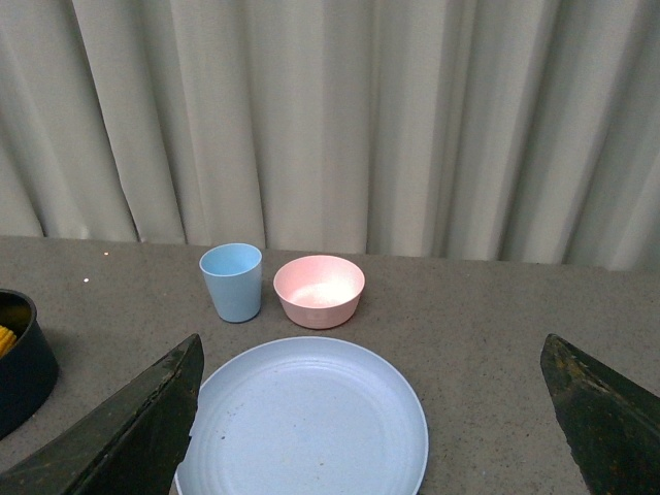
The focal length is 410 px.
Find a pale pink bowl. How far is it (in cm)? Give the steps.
Pixel: (320, 288)
Edge pixels: (275, 291), (361, 291)
Size in the image = 361 - 275 = 86 px
Actual size ~ 11.3 cm
Distance from the camera = focal length * actual size / size in the image = 410 * 11.3 / 86 = 53.9 cm
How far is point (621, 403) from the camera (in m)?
0.075
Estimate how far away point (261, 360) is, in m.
0.449
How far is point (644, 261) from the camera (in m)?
0.635
